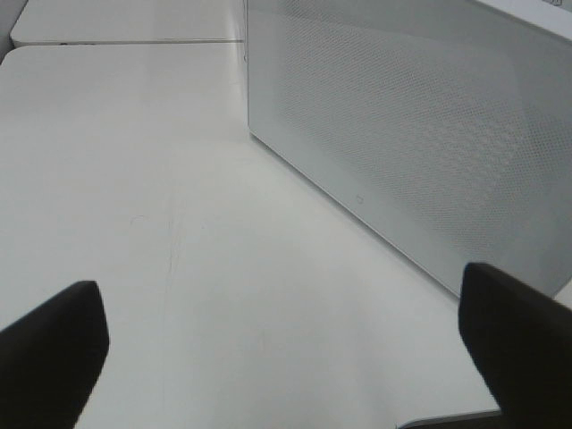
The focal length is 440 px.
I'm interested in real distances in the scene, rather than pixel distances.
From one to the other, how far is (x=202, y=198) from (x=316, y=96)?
0.17 metres

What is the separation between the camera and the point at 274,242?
446mm

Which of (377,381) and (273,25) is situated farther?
(273,25)

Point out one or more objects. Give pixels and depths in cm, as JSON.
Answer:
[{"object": "open door", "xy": [420, 134], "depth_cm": 33.6}]

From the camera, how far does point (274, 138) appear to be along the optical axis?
50.7cm

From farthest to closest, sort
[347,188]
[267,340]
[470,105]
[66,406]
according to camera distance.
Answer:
1. [347,188]
2. [267,340]
3. [470,105]
4. [66,406]

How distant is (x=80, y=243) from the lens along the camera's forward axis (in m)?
0.44

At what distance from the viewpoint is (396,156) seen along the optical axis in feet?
1.21

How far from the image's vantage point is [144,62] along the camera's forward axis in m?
0.65

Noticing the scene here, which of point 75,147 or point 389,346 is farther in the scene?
point 75,147

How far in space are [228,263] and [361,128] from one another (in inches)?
7.06

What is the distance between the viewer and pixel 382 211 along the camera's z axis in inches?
16.66

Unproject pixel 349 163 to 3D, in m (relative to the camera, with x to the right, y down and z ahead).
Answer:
(0.062, -0.031, 0.424)

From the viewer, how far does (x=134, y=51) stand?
2.201 ft

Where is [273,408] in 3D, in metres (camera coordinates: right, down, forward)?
(-0.009, 0.165, 0.343)

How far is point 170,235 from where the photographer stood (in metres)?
0.45

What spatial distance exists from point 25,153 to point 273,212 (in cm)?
29.9

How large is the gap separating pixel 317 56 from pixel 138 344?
287 millimetres
